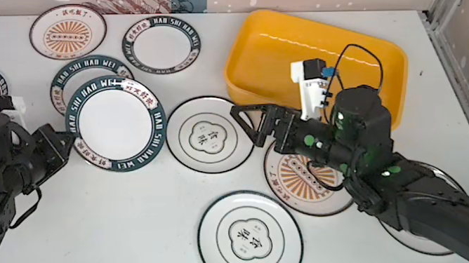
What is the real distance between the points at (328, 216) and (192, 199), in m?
0.24
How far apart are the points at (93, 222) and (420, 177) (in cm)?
56.4
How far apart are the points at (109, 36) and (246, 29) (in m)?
0.32
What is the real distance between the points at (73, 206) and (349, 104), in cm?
54.4
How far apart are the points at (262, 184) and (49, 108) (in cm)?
45.2
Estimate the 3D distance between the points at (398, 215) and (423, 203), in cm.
4.6
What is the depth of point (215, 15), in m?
1.24
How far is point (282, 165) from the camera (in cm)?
97.0
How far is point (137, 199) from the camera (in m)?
0.94
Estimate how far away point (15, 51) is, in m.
1.17
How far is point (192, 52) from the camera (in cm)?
114.4
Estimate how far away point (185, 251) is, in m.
0.88
